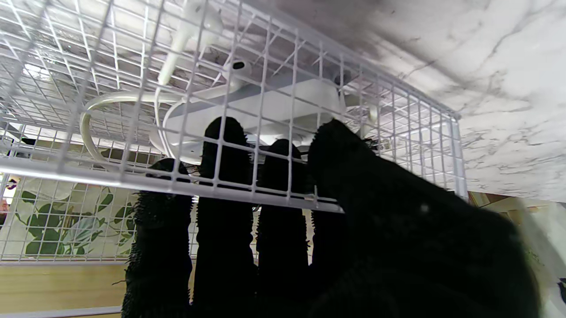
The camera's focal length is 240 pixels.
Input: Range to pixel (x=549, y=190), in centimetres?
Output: 51.5 centimetres.
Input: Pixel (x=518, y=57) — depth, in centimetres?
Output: 14.6 centimetres.
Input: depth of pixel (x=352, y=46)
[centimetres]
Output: 14.3 centimetres.
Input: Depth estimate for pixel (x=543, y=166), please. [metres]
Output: 0.356 metres.
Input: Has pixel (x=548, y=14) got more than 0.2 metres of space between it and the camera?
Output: No.
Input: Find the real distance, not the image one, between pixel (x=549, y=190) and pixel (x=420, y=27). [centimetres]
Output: 66.0 centimetres.
